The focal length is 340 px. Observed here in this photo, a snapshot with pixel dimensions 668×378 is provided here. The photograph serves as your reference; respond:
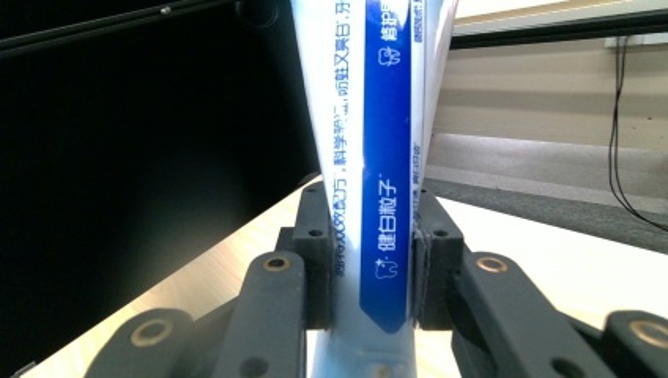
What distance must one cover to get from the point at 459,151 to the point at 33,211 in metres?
1.514

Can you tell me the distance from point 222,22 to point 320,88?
1.267 m

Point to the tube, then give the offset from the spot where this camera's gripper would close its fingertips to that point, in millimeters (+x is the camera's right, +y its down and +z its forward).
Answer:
(378,172), offset (2, -10, -31)

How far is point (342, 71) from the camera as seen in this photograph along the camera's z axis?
7.5 centimetres

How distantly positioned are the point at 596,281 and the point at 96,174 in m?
1.128

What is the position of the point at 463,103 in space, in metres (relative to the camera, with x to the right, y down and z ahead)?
(0.550, -0.360, 1.440)

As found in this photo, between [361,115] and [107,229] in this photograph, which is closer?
[361,115]

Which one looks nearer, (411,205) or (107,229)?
(411,205)

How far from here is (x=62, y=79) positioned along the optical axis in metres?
0.879

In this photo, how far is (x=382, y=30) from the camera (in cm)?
7.2

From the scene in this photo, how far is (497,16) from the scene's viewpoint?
1.107 m

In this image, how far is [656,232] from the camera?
3.673 feet

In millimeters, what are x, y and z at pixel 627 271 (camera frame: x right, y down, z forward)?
(274, 78, 316)

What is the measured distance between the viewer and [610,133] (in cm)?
113.5

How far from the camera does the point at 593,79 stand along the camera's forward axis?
1095mm

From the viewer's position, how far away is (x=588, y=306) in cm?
29.8

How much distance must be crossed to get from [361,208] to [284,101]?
4.530 ft
